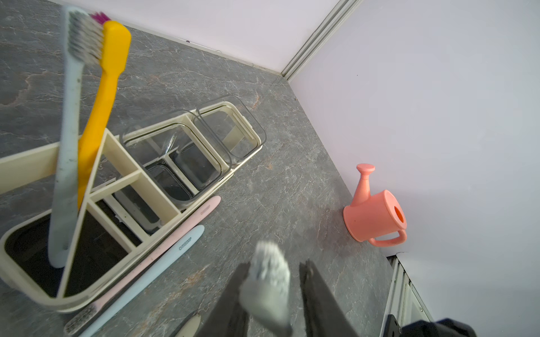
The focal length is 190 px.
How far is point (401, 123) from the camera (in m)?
0.565
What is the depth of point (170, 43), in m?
0.385
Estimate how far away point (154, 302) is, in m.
0.194
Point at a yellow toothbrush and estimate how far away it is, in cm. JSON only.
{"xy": [117, 35], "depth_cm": 9.7}
